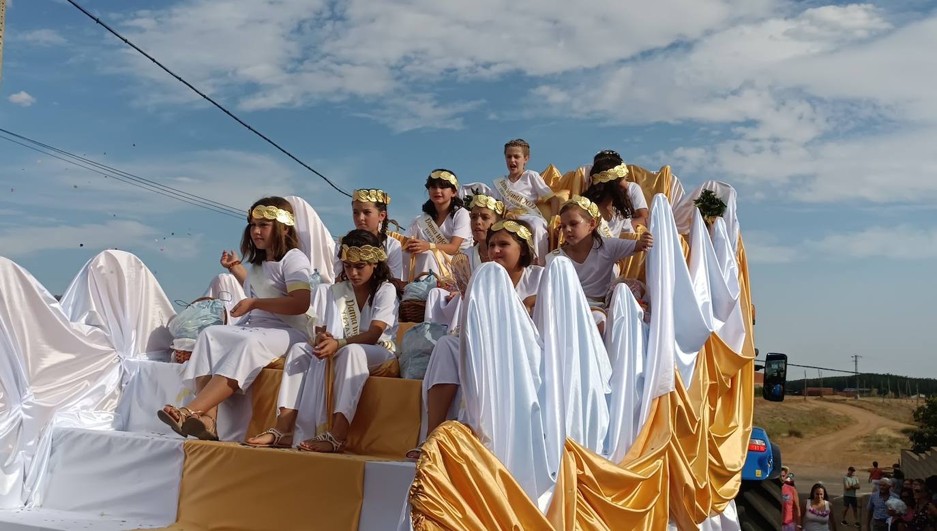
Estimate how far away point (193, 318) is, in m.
5.66
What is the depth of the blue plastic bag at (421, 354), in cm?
467.2
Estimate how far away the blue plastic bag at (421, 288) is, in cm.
558.6
